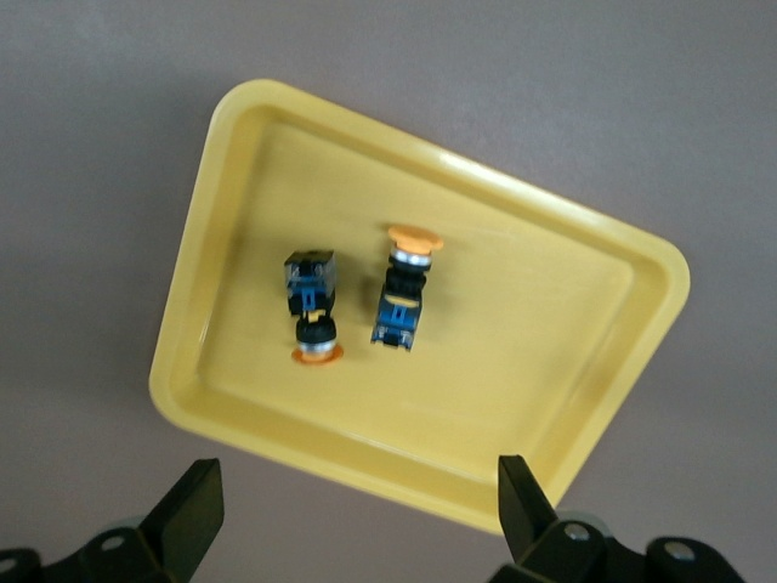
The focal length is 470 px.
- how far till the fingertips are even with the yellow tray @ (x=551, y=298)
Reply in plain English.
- The forward distance from the fingertips along the gripper's axis to the yellow tray @ (x=551, y=298) is 0.187 m.
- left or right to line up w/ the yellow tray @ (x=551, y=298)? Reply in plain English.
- To line up with the yellow tray @ (x=551, y=298), the gripper must shift right.
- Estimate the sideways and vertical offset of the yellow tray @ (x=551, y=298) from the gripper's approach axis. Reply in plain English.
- The alignment correction needed for the yellow tray @ (x=551, y=298) in gripper coordinates is 0.131 m to the right and 0.035 m up.
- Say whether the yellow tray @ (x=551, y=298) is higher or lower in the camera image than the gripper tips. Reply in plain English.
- The yellow tray @ (x=551, y=298) is higher in the camera image.
